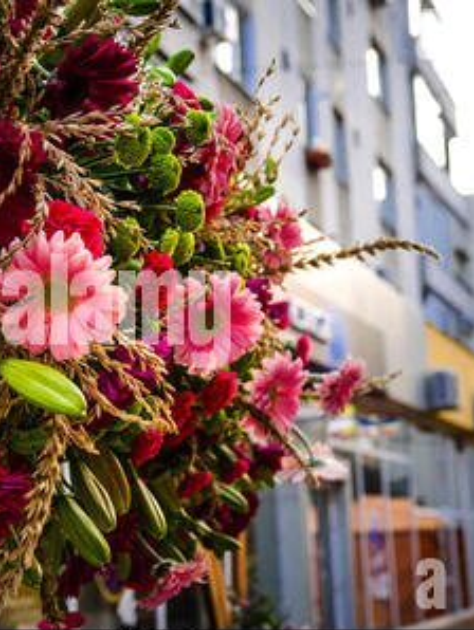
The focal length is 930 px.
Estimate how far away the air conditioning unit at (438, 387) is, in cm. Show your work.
Endpoints: (440, 369), (440, 410)
Physical size ≈ 33.6 cm
Size in the image = 410 − 369 = 41 px
Depth = focal length × physical size / size in the image = 930 × 33.6 / 41 = 762.1 cm
